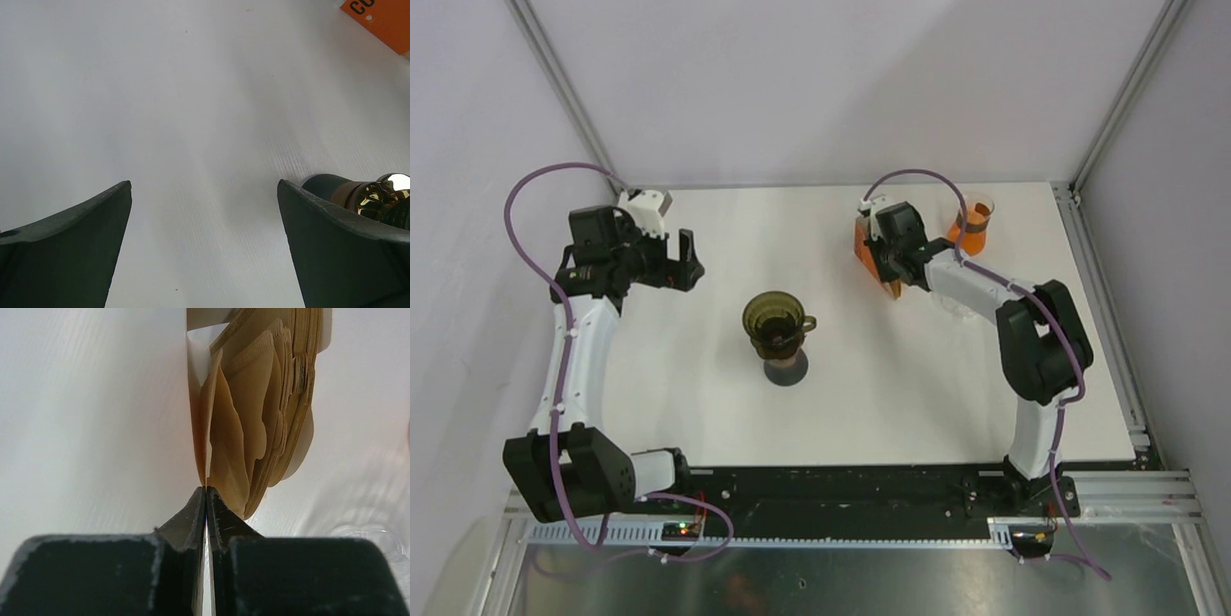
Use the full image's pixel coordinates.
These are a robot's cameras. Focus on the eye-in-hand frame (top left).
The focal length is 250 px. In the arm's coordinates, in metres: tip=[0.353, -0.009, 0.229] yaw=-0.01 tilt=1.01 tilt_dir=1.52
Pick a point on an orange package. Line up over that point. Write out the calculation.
Orange package: at (381, 19)
Going straight down, the gripper lands at: (198, 186)
Offset right in the picture ~ 0.281 m
Offset up in the picture ~ 0.252 m
Picture right, in the arm's axes = (cos(yaw), sin(yaw)) = (cos(-0.01), sin(-0.01)) = (1.000, -0.010)
Picture up, in the arm's axes = (-sin(yaw), cos(yaw)) = (0.010, 1.000)
Move = offset right * picture right + offset up * picture up = 0.281 * (1.000, -0.010) + 0.252 * (0.010, 1.000) = (0.284, 0.249) m
New position = tip + move = (0.353, -0.009) + (0.284, 0.249) = (0.637, 0.240) m
Length of the move = sqrt(0.284**2 + 0.249**2) = 0.378 m
Lined up before moving (within 0.02 m)? 0.378 >= 0.02, so no
